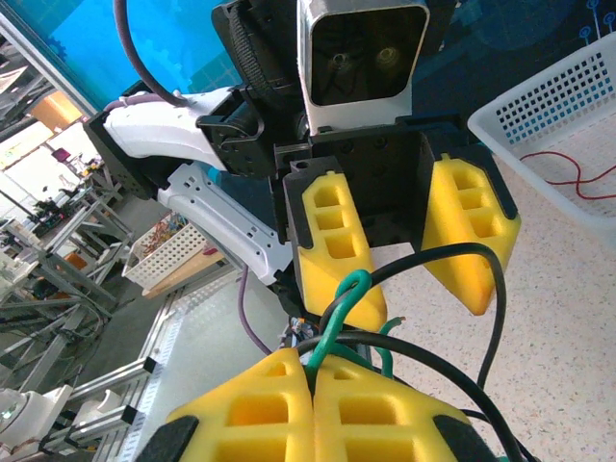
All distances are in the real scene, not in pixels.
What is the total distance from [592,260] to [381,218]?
0.385 metres

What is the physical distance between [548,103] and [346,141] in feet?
1.941

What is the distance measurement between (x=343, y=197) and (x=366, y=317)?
4.9 cm

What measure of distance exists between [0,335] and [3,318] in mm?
383

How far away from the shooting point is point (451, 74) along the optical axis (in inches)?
26.87

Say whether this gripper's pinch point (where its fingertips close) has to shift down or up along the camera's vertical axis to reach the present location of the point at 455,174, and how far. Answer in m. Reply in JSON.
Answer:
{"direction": "up", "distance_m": 0.060}

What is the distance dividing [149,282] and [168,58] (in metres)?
0.613

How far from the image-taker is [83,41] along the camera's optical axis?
66.7cm

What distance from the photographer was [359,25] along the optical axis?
0.129 m

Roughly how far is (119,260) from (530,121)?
4.083 metres

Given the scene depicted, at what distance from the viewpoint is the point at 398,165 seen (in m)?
0.181

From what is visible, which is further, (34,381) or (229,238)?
(34,381)

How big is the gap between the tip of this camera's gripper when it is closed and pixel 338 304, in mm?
18

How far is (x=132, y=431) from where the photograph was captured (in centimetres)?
71.1

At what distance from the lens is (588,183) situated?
51.3 cm

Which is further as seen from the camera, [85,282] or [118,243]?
[118,243]

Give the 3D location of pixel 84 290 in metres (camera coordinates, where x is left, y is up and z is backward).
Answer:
(2.092, -0.514, -3.472)

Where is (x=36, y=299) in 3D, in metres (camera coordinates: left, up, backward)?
(2.344, -0.557, -3.197)

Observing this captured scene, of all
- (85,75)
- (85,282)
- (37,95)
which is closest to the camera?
(85,75)

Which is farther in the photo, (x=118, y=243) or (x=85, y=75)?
(x=118, y=243)

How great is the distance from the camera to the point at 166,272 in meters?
1.040

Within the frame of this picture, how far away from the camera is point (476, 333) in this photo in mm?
459

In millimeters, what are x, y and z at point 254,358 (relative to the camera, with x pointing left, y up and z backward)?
(97, -218, -663)

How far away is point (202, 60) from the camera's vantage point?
0.679 metres

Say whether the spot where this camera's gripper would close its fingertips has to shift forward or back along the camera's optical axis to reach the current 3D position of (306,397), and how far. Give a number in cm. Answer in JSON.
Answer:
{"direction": "back", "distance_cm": 2.4}

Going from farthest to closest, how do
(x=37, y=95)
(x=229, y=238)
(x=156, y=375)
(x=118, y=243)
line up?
1. (x=37, y=95)
2. (x=118, y=243)
3. (x=156, y=375)
4. (x=229, y=238)

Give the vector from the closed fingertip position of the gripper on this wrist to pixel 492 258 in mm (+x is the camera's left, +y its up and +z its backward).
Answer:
(-61, 27, -34)
